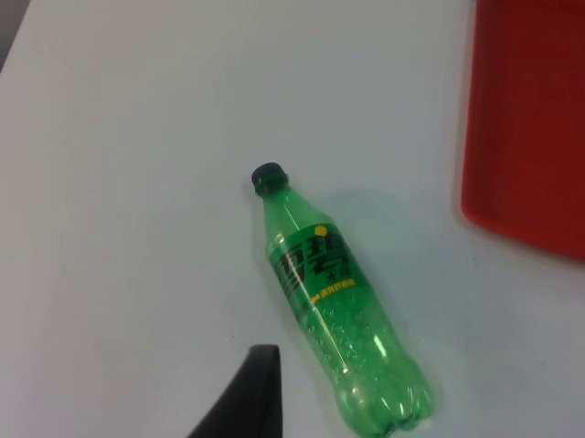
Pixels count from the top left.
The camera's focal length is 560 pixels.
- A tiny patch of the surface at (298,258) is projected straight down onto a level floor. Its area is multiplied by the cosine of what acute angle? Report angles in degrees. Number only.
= 27
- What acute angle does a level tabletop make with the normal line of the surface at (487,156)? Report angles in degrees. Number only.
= 74
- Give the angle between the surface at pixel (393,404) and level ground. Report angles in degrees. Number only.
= 16
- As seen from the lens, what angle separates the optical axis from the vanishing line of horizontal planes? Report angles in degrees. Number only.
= 57
